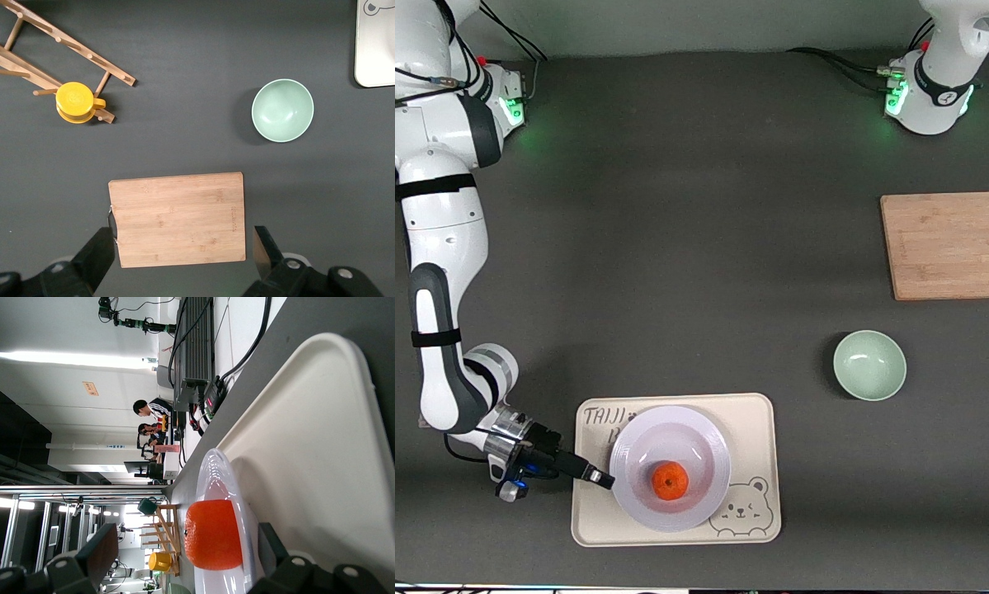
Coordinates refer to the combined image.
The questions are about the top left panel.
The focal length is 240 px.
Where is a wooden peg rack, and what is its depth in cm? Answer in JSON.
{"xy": [68, 44], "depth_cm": 46.8}
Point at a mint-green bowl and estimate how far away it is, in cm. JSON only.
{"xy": [282, 111], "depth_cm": 55.6}
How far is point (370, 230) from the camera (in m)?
0.62
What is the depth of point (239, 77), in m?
0.55
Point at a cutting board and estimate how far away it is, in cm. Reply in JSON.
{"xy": [177, 220], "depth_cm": 60.4}
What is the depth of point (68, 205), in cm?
61.0
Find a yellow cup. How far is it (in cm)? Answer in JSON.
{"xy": [75, 102], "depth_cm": 45.9}
